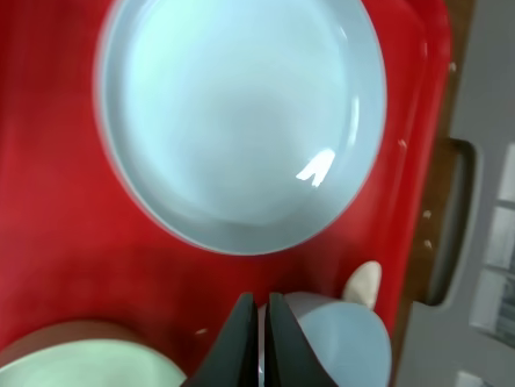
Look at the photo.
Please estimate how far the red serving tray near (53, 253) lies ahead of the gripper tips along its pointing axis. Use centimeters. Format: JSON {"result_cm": 8.5}
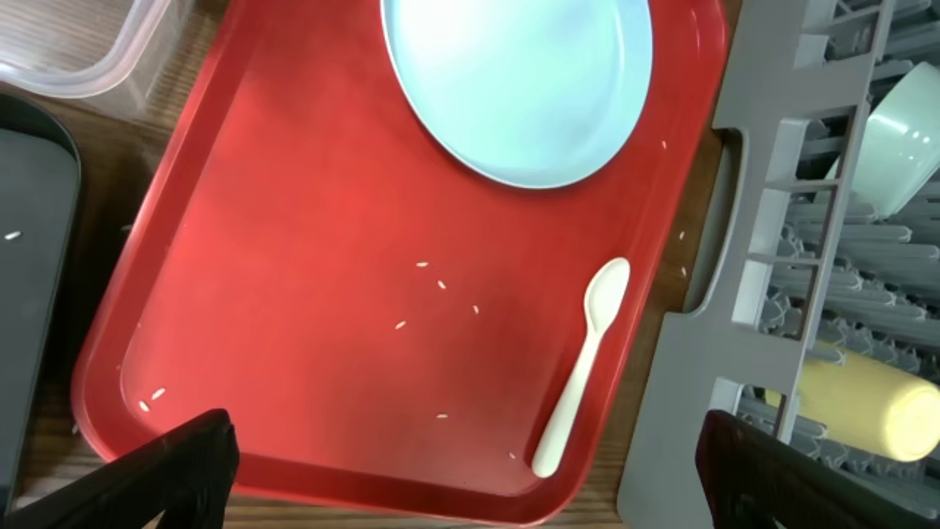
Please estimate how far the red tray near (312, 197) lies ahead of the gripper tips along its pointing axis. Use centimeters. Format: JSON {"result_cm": 16.8}
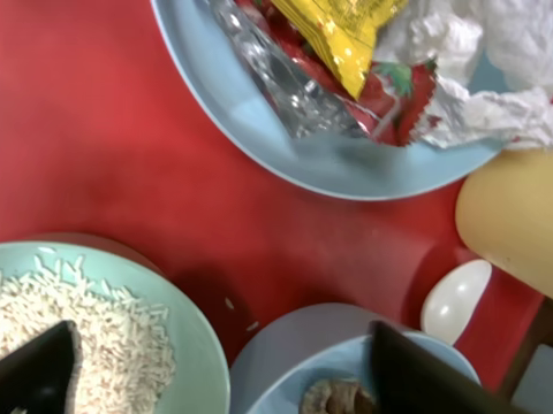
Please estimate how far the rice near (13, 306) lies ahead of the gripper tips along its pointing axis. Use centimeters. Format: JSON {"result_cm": 4.4}
